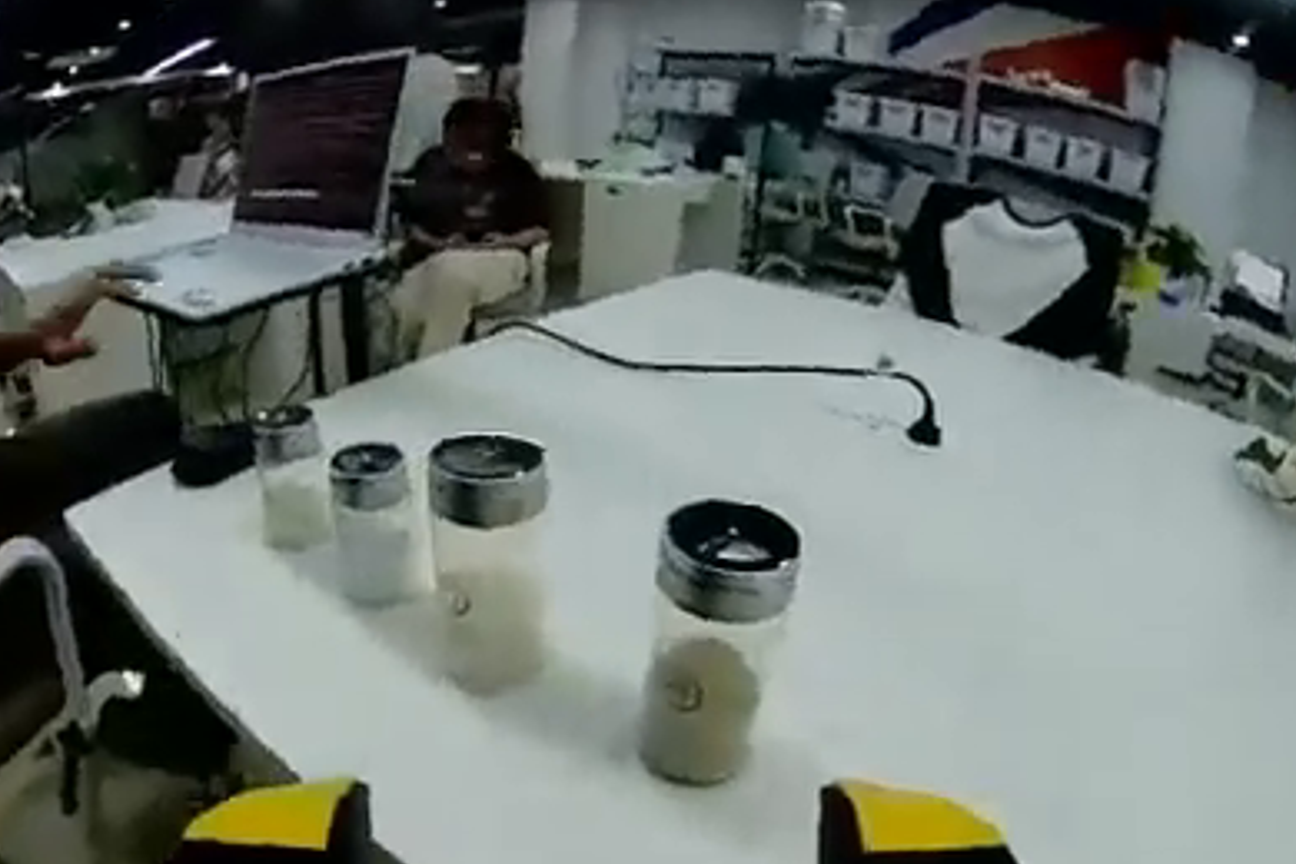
> the seasoning bottle at (729, 553) how wide
Measure in cm. Number only.
4.5
> What distance separates the seasoning bottle at (729, 553) from the camera, in cm? Number only.
25.0
